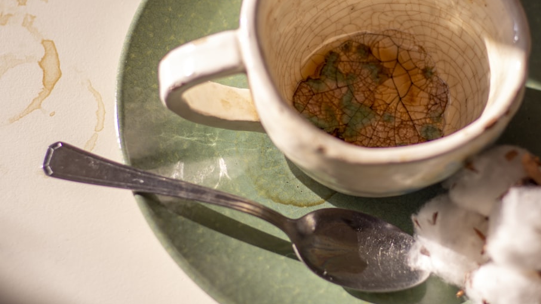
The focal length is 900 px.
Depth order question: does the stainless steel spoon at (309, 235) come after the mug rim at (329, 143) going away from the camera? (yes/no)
Yes
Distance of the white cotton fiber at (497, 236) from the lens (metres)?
Approx. 0.281 metres
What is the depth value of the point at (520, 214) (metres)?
Approx. 0.277 metres
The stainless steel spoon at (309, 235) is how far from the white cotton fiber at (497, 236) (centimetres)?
Approx. 6.7 centimetres
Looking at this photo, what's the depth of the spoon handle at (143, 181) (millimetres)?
Approx. 308 millimetres
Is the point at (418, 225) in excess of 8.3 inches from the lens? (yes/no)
Yes
